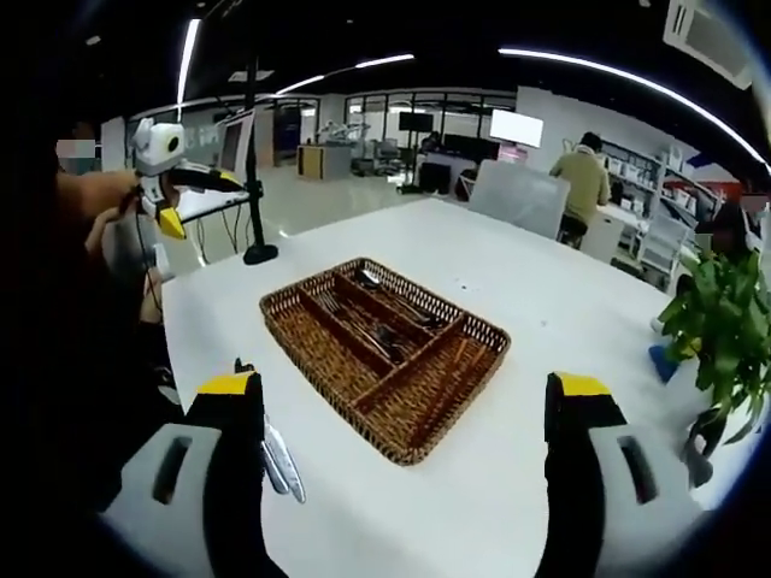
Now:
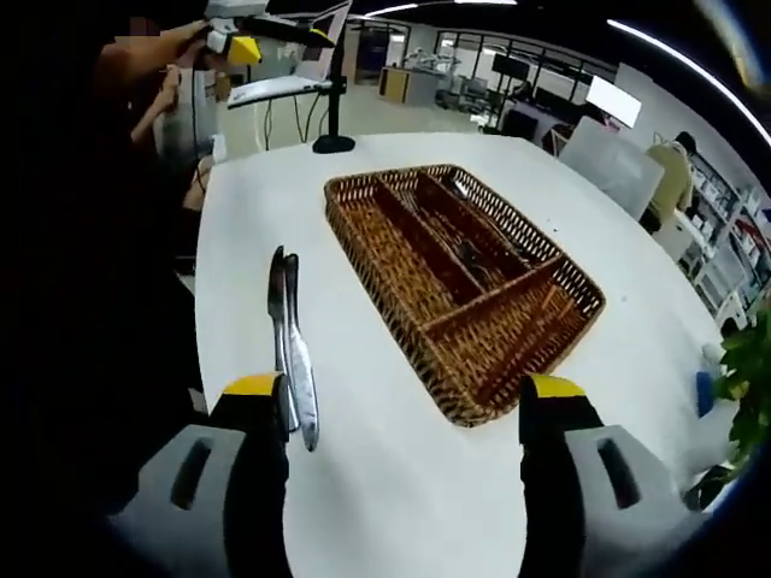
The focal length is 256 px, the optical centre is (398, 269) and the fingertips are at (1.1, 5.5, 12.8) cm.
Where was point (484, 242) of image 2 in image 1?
[396, 322]
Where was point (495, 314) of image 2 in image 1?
[414, 379]
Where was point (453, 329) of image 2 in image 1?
[381, 398]
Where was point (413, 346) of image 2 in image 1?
[351, 417]
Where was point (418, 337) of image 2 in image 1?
[350, 411]
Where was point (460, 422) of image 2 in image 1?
[402, 462]
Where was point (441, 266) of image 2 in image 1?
[362, 353]
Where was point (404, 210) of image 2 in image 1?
[324, 313]
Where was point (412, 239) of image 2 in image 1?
[337, 334]
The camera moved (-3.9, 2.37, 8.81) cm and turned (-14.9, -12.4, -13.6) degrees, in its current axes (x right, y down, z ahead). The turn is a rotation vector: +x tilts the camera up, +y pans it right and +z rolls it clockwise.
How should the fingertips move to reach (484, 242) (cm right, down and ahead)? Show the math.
Same point in image 1: (396, 322)
Lens distortion: too large to triangulate
Depth by eye ≈ 33.4 cm
Right of the camera ≈ 11.7 cm
Down from the camera ≈ -3.6 cm
Offset = (right, down, depth) − fingertips = (11.7, -3.6, 33.4) − (1.1, 5.5, 12.8) = (10.6, -9.1, 20.6) cm
Between the fingers? no
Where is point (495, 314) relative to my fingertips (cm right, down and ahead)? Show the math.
Same point in image 1: (414, 379)
Lens distortion: too large to triangulate
Depth by eye ≈ 27.5 cm
Right of the camera ≈ 11.1 cm
Down from the camera ≈ 5.3 cm
Offset = (right, down, depth) − fingertips = (11.1, 5.3, 27.5) − (1.1, 5.5, 12.8) = (10.0, -0.2, 14.7) cm
Between the fingers? no
